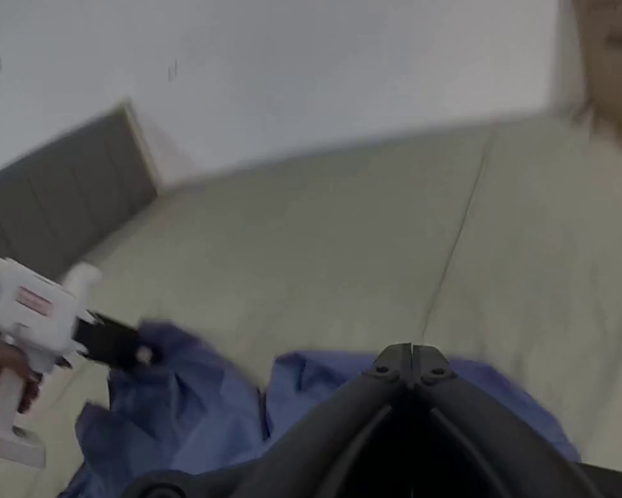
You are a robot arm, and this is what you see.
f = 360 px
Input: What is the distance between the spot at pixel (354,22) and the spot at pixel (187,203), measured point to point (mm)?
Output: 733 mm
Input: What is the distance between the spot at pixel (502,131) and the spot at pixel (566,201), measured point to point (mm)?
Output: 413 mm
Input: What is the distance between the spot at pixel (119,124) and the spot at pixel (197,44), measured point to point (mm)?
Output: 420 mm
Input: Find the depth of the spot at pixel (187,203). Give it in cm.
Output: 111.7 cm
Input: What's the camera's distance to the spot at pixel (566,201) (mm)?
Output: 433 mm
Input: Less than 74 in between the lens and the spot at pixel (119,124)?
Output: Yes
